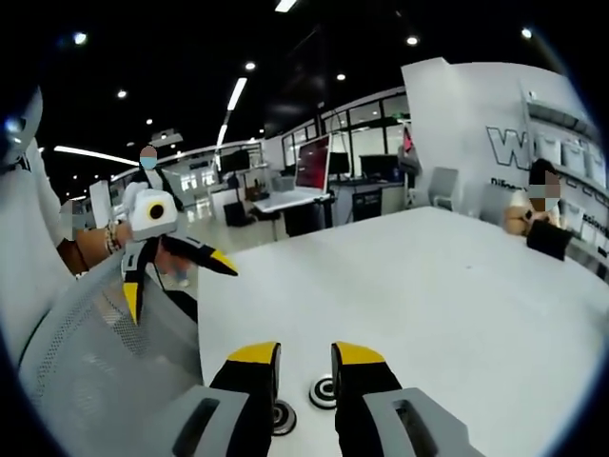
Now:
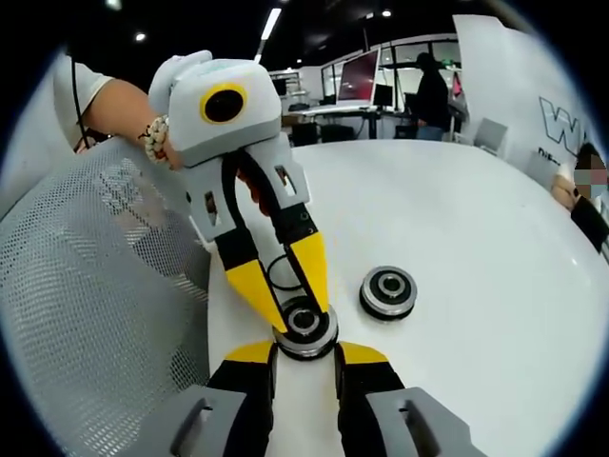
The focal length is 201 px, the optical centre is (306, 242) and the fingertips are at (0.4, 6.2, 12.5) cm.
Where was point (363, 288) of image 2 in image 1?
[311, 392]
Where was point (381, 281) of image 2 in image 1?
[321, 387]
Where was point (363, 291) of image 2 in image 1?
[311, 394]
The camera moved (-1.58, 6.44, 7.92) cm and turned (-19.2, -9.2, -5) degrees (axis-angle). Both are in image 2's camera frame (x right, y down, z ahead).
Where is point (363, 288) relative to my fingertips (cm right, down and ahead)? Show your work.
Match in image 1: (311, 392)
Lens distortion: too large to triangulate
Estimated depth ≈ 13.6 cm
Right of the camera ≈ 4.0 cm
Down from the camera ≈ 3.2 cm
From the fingertips = (right, down, depth) - fingertips = (4.0, 3.2, 13.6) - (0.4, 6.2, 12.5) = (3.6, -3.0, 1.1) cm
Between the fingers? no
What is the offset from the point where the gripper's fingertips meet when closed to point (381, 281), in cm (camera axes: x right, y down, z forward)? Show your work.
Match in image 1: (321, 387)
Lens distortion: too large to triangulate
Estimated depth ≈ 13.5 cm
Right of the camera ≈ 5.3 cm
Down from the camera ≈ 2.8 cm
From the fingertips = (right, down, depth) - fingertips = (5.3, 2.8, 13.5) - (0.4, 6.2, 12.5) = (4.9, -3.4, 1.0) cm
Between the fingers? no
